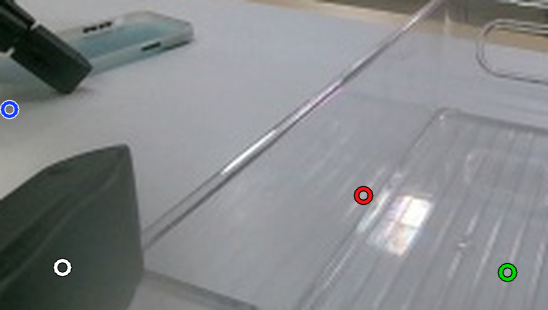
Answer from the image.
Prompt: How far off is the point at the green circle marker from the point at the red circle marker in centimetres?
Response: 6.9 centimetres

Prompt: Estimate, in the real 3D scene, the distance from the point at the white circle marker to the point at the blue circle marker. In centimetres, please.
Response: 34.0 centimetres

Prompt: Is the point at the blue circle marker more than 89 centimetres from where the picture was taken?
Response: No

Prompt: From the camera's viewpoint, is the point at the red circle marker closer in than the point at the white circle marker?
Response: No

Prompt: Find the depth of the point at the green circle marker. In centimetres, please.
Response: 22.9 centimetres

